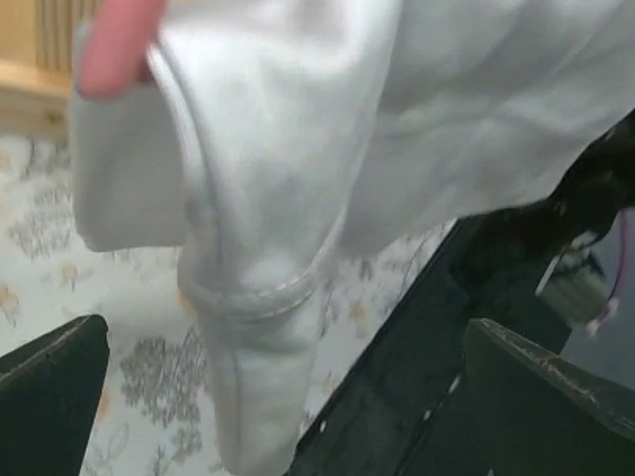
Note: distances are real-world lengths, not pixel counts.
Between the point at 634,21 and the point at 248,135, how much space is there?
15.1cm

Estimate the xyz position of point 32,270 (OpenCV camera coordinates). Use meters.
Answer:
(-0.174, 0.020, 0.366)

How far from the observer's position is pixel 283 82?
4.00 inches

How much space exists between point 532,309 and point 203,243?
463 millimetres

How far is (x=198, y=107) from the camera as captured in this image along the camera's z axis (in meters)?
0.095

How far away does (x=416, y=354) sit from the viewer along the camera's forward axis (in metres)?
0.455

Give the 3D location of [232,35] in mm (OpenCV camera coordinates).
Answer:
(-14, -33, 101)

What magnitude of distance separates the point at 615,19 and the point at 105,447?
0.317 meters

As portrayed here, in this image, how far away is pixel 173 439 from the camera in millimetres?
356

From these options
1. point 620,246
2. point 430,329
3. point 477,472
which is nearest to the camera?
point 477,472

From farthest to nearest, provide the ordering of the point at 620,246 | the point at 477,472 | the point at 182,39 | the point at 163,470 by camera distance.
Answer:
1. the point at 620,246
2. the point at 477,472
3. the point at 163,470
4. the point at 182,39

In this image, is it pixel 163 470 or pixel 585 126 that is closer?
pixel 585 126

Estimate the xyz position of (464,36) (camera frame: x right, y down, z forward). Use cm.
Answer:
(3.5, -4.8, 15.0)

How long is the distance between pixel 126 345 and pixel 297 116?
0.990 feet

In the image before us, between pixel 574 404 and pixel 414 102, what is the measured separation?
0.102 metres

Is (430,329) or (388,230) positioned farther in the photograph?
(430,329)

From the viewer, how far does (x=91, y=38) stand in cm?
9.7

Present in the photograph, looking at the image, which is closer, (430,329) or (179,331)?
(179,331)

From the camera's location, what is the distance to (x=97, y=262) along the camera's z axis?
385 millimetres

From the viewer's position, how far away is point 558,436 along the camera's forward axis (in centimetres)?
9.9

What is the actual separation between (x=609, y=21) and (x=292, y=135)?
12.8cm

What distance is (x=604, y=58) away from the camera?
20.3 centimetres

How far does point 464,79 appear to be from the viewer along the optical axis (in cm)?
17.2
